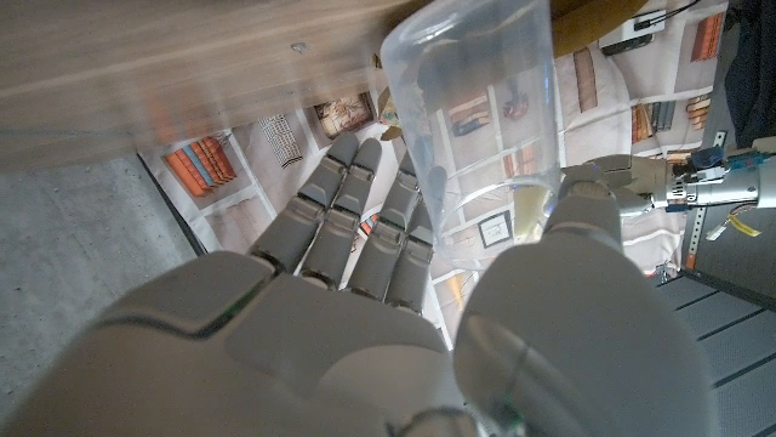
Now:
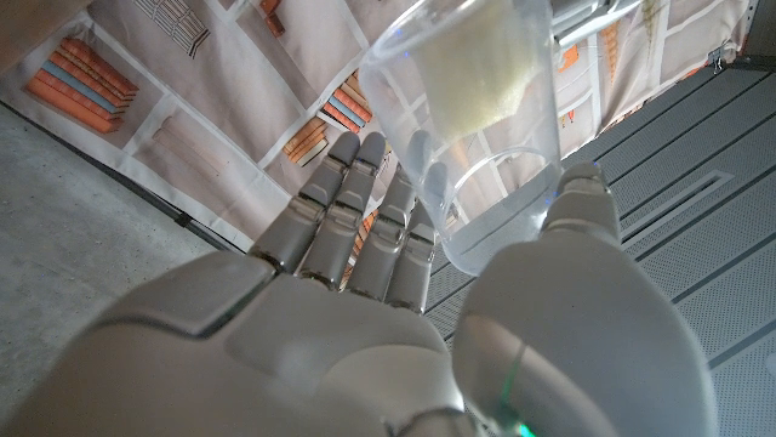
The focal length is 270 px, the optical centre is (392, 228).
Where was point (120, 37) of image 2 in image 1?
[243, 145]
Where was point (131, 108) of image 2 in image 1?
[223, 186]
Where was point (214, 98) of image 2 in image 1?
[284, 196]
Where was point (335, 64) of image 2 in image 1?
[378, 198]
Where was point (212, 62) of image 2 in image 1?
[295, 174]
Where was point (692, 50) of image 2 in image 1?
[644, 260]
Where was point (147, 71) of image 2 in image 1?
[248, 168]
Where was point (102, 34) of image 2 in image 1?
[232, 141]
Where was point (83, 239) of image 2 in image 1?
[139, 271]
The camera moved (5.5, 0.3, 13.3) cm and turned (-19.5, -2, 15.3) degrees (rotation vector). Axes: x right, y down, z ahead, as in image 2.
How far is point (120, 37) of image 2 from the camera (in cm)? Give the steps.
Same point in image 1: (243, 145)
Lens distortion: small, but non-square pixels can throw off triangulation
Depth by eye: about 47.5 cm
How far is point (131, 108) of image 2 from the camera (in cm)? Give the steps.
Same point in image 1: (223, 186)
Lens distortion: small, but non-square pixels can throw off triangulation
Depth by eye: about 53.2 cm
